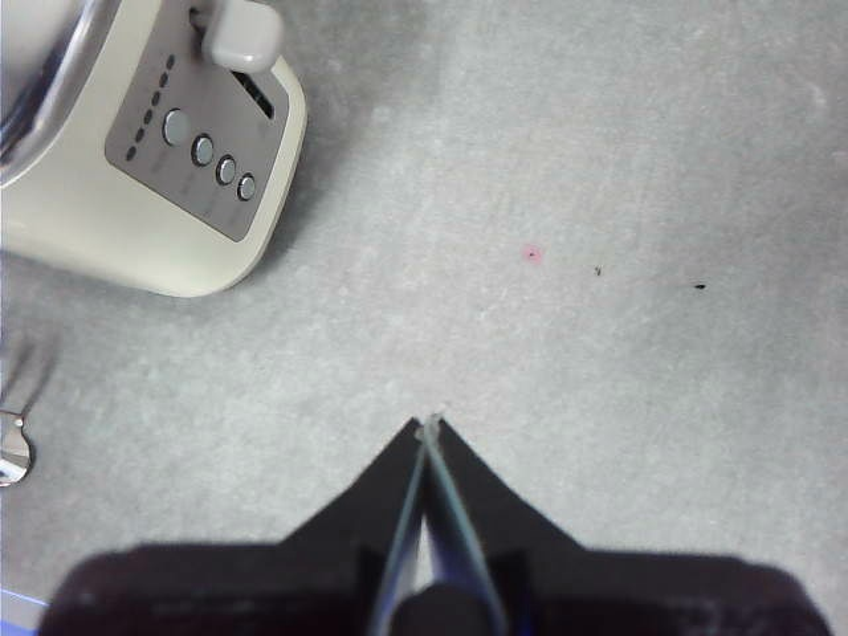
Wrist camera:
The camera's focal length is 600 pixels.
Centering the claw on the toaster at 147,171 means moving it 4.3 inches to the left and 1.6 inches up.
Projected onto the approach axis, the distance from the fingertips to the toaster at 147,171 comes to 4.6 inches.
